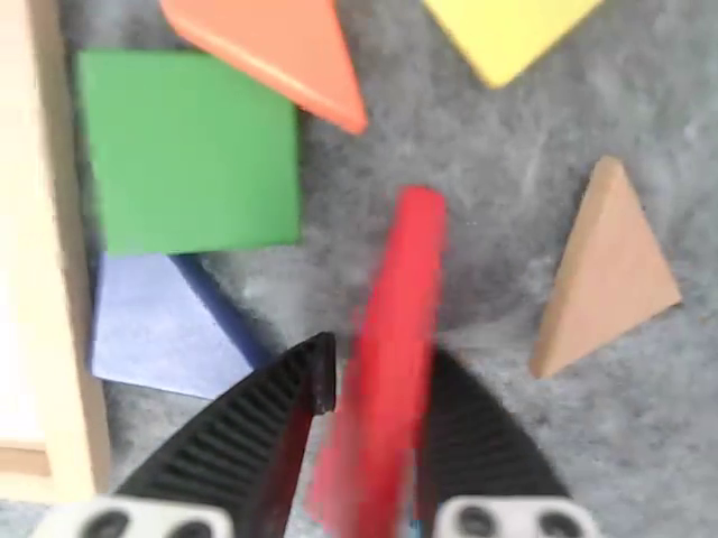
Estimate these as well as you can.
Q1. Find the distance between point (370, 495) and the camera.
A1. 0.090m

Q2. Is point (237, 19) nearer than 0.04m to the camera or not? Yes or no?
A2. No

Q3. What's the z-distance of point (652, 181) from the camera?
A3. 0.101m

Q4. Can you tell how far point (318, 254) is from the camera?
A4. 0.113m

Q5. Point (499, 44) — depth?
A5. 0.088m

